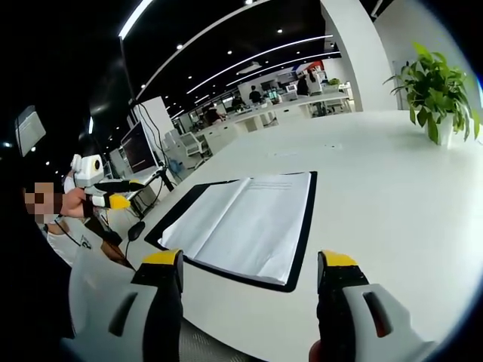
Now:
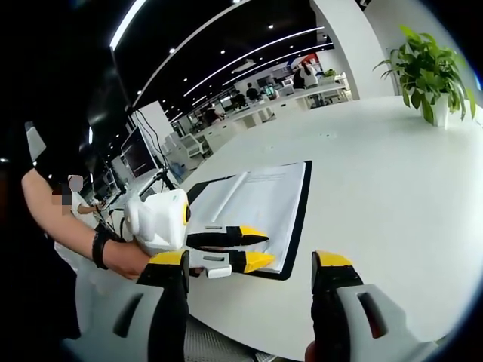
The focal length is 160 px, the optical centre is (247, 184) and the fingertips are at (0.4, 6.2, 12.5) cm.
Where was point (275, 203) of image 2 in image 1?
[279, 212]
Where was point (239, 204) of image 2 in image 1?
[242, 210]
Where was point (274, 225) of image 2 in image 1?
[279, 235]
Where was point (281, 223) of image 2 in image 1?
[286, 234]
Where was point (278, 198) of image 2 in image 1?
[283, 208]
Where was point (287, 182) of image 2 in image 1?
[292, 191]
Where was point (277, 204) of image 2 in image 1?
[281, 214]
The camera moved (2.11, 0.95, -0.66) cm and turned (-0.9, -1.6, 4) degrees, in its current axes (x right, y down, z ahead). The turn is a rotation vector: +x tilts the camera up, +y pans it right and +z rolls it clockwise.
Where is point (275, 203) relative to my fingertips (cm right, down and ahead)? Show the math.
Same point in image 1: (279, 212)
Lens distortion: too large to triangulate
Depth ≈ 31.7 cm
Right of the camera = (x − centre x) × depth / focal length = (275 − 247) × 31.7 / 160 = 5.5 cm
Down from the camera = (y − centre y) × depth / focal length = (203 − 184) × 31.7 / 160 = 3.8 cm
From the fingertips = (right, down, depth) − fingertips = (5.5, 3.8, 31.7) − (0.4, 6.2, 12.5) = (5.1, -2.4, 19.2) cm
Between the fingers? no
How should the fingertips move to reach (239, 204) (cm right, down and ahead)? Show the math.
Same point in image 1: (242, 210)
Lens distortion: small
Without the rotation = (242, 210) rotated by (0.9, 1.6, -4) degrees = (248, 208)
Disparity in x = 248 − 239 = 9 px, too small to triangulate
Depth ≈ 36.8 cm
Right of the camera ≈ -1.9 cm
Down from the camera ≈ 4.4 cm
From the fingertips = (right, down, depth) − fingertips = (-1.9, 4.4, 36.8) − (0.4, 6.2, 12.5) = (-2.3, -1.8, 24.3) cm
Between the fingers? no
